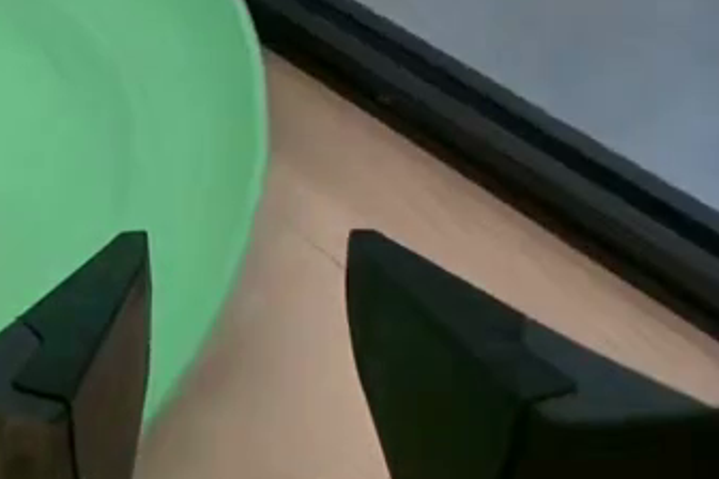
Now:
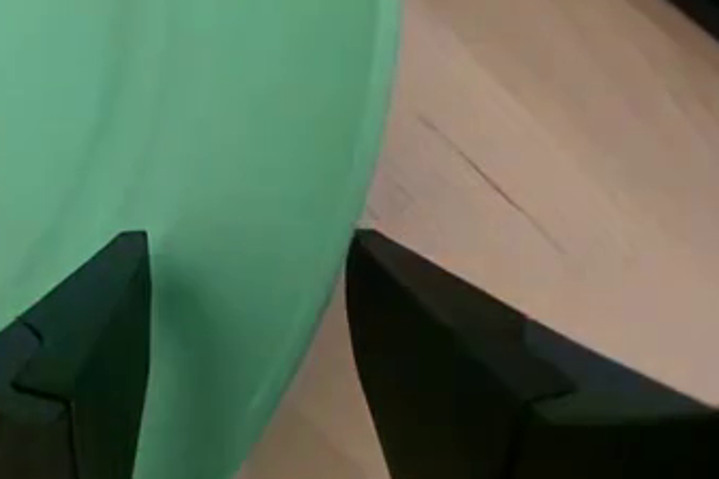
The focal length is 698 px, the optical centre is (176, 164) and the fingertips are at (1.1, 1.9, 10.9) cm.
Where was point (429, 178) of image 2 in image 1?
[287, 259]
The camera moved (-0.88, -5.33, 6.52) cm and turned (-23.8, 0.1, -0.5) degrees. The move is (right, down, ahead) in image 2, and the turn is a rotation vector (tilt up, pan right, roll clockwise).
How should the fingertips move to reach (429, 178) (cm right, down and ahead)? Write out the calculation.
Match in image 1: (287, 259)
Lens distortion: small
Corrected for the turn = (287, 259) rotated by (23.8, -0.1, 0.5) degrees = (290, -36)
Disparity in y = -36 - 178 = -214 px
Pixels from centre = -36 - 164 = -200 px
Depth = (focal length * move down - pixels from centre * move ahead) / disparity = (698 * (-5.33) - (-200) * 6.52) / (-214) = (-3720.34 - (-1304)) / (-214) = -2416.34 / (-214) = 11.3 cm
Right of the camera = (x - centre x) * depth / focal length = (429 - 176) * 11.3 / 698 = 4.1 cm
Down from the camera = (y - centre y) * depth / focal length = (178 - 164) * 11.3 / 698 = 0.2 cm
From the fingertips = (right, down, depth) - fingertips = (4.1, 0.2, 11.3) - (1.1, 1.9, 10.9) = (3.0, -1.7, 0.4) cm
If I closed now, would that point be between the fingertips? maybe
